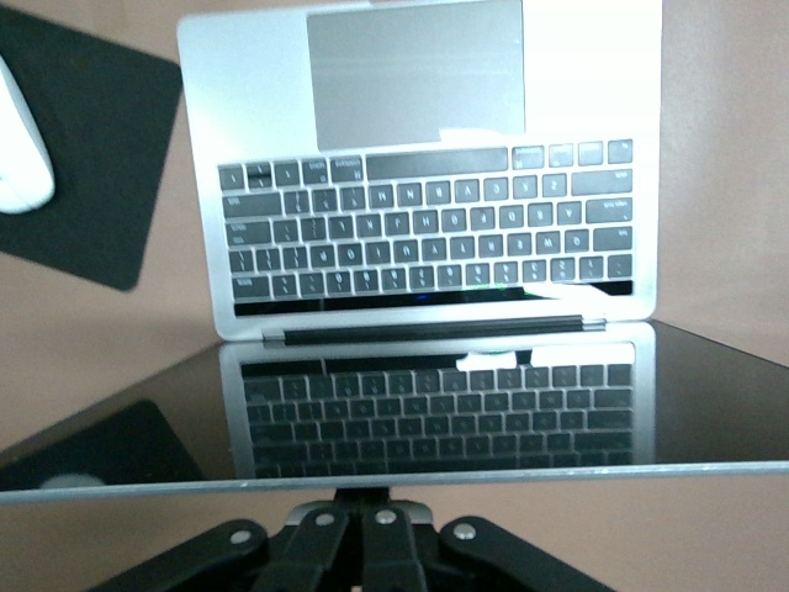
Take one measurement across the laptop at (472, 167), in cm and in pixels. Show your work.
Physical size ≈ 30.1 cm
Edges: (197, 179), (658, 160)
Size in pixels = √((658 - 197)² + (179 - 160)²) = 461 px
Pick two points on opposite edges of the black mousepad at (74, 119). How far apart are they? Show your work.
Physical size ≈ 15.8 cm
Edges: (42, 262), (93, 38)
Size in pixels = √((93 - 42)² + (262 - 38)²) = 230 px
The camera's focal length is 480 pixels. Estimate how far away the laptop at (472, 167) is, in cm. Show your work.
Distance = focal length · physical size / size in pixels = 480 · 30.1 / 461 = 31.3 cm
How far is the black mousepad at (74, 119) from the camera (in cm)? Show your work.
Distance = focal length · physical size / size in pixels = 480 · 15.8 / 230 = 33.0 cm
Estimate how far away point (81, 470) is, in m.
0.159
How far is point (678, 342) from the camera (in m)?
0.273
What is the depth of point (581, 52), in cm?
29.5
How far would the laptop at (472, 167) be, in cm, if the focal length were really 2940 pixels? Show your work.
Distance = focal length · physical size / size in pixels = 2940 · 30.1 / 461 = 192.0 cm
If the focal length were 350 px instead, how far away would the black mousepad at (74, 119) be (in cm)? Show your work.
Distance = focal length · physical size / size in pixels = 350 · 15.8 / 230 = 24.0 cm
